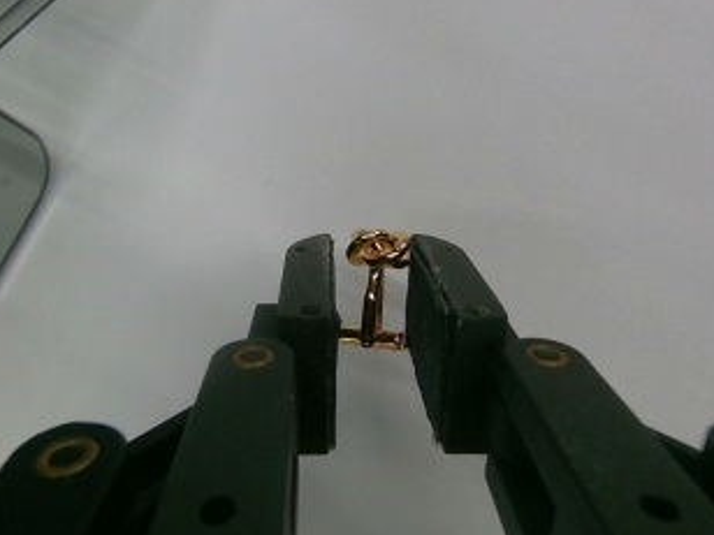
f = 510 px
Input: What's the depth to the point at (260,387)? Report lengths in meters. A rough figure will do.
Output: 0.06 meters
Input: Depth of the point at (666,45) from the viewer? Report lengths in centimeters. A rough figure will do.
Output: 14 centimeters
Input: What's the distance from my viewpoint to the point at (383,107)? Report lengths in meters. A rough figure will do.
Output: 0.14 meters
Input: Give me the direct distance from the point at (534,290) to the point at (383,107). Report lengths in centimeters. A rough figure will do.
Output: 6 centimeters
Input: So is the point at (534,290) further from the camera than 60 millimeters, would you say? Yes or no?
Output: yes
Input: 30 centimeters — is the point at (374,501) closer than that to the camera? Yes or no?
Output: yes
